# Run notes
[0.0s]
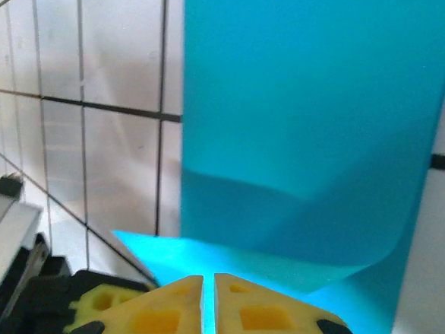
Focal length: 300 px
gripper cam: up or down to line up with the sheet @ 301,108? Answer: up
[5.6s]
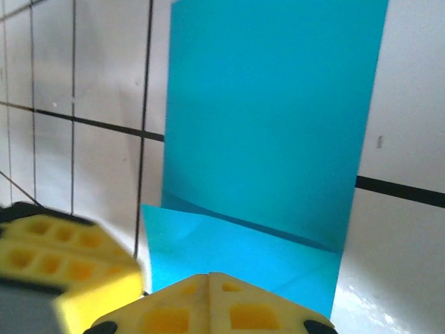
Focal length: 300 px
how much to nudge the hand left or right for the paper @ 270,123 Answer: 25 millimeters to the right
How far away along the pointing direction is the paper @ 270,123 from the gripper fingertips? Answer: approximately 47 millimeters
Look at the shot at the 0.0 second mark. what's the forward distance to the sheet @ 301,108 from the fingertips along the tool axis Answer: approximately 32 millimeters
